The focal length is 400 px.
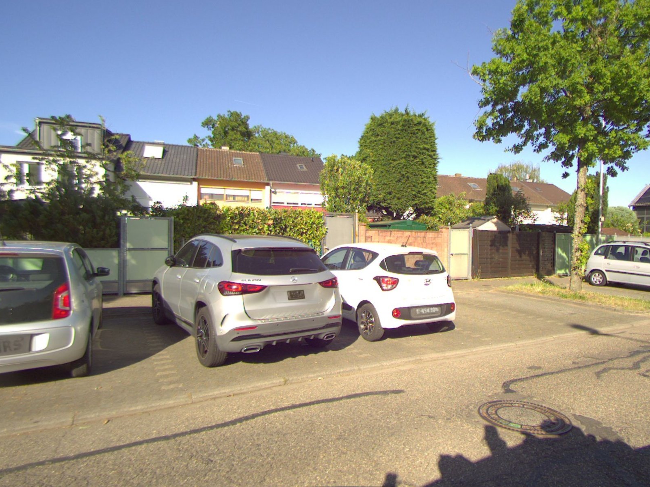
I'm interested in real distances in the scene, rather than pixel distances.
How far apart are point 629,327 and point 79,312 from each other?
930 centimetres

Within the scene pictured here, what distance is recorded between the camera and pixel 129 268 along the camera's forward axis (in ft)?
32.1

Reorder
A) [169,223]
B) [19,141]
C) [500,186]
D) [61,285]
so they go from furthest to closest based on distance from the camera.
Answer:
[19,141]
[500,186]
[169,223]
[61,285]

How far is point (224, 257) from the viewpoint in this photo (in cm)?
499

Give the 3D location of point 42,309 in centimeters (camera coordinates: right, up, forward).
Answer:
(-291, -65, 434)

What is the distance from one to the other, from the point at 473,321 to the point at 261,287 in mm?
4867

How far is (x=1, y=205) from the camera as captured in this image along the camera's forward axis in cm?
874

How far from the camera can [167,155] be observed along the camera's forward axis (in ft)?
99.3

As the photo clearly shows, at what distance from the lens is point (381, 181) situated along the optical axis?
20.7m

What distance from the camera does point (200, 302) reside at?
209 inches

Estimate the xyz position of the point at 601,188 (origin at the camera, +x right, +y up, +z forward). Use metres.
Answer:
(14.74, 2.85, 20.36)

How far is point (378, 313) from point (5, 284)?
4399 mm

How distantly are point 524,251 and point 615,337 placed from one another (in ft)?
33.8

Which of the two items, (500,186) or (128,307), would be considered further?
(500,186)

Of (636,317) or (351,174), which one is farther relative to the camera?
(351,174)

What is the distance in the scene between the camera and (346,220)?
12312 mm

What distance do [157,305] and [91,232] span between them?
332 cm

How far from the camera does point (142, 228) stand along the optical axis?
9890 mm

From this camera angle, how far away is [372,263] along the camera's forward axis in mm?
6387

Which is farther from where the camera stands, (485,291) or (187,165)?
(187,165)

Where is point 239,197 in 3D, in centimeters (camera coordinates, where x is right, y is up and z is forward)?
(-628, 329, 2998)

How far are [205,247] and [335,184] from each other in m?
11.9

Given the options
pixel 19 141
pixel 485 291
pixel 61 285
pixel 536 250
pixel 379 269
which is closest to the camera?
pixel 61 285
